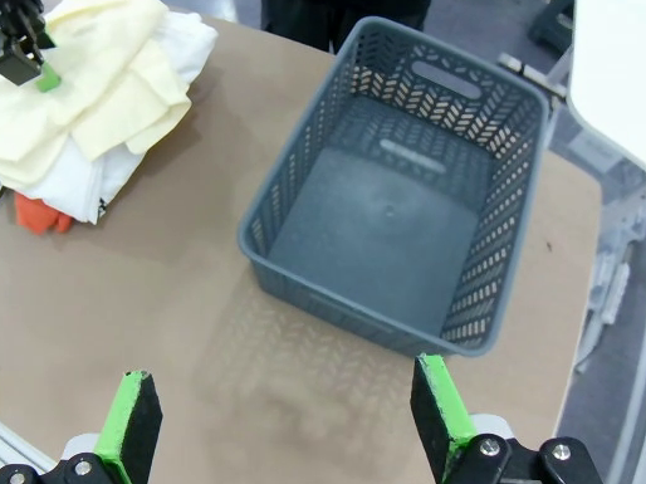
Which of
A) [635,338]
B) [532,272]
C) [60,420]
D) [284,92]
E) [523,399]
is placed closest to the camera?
[60,420]

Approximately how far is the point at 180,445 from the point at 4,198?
0.37m

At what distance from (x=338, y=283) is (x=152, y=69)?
295mm

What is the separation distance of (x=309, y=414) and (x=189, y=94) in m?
0.41

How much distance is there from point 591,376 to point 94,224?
1.57m

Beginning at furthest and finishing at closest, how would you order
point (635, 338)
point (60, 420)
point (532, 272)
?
point (635, 338), point (532, 272), point (60, 420)

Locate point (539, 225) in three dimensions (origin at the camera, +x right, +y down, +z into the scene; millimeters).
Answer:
(272, -22, 530)

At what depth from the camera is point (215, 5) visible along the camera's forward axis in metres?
1.77

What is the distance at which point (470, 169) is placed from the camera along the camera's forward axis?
21.38 inches

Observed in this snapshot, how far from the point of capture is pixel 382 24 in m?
0.45

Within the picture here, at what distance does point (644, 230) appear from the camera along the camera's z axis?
150.1cm

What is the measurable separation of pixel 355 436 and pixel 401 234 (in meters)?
0.22

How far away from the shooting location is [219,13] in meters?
1.75

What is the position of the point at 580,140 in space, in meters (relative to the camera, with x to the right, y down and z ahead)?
(1.053, -0.422, 1.642)

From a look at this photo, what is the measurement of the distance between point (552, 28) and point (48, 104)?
7.217 ft

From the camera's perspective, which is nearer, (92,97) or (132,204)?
(92,97)

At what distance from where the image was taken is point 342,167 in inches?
20.56

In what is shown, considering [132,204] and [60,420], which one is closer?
[60,420]

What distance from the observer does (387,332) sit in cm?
39.6

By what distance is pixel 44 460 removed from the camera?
14.70 inches

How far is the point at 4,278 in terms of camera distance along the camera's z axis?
0.43 meters

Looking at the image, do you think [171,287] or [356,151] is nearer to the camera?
[171,287]

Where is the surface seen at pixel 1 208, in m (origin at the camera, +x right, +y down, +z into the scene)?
(-0.393, -0.045, 0.463)
